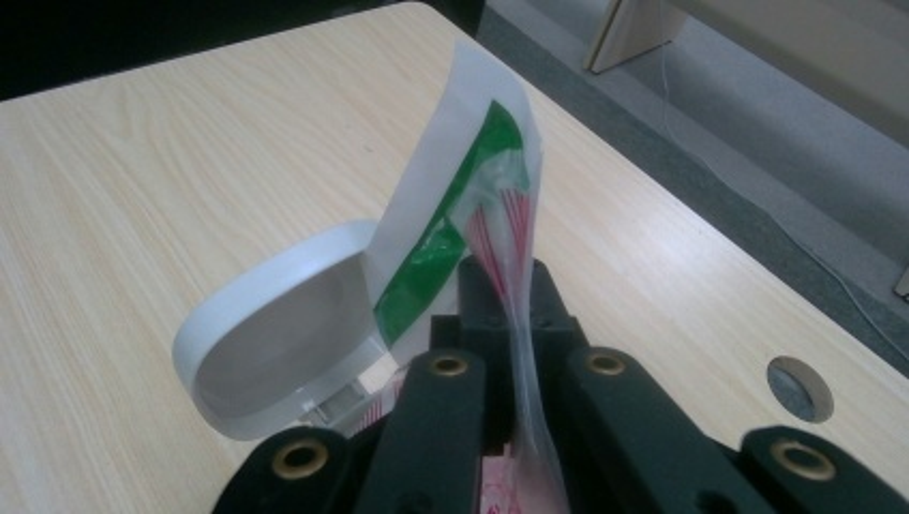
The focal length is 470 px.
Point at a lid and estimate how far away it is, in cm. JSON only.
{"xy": [279, 341], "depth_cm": 13.4}
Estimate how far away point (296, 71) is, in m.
0.435
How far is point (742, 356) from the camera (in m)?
0.339
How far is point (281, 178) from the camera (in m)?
0.361
